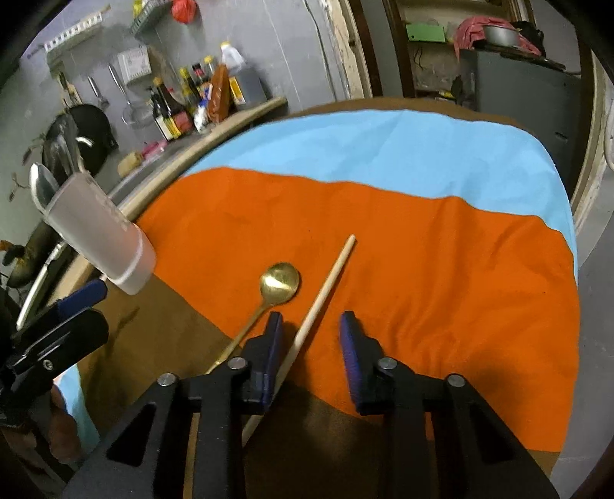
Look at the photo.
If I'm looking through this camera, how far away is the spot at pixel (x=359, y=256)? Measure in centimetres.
Roughly 14.5cm
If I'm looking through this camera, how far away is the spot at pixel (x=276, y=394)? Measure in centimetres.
Roughly 10.3cm
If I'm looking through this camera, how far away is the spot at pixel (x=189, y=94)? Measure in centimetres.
Roughly 62.2cm
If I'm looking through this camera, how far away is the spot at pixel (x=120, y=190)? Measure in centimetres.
Roughly 60.4cm
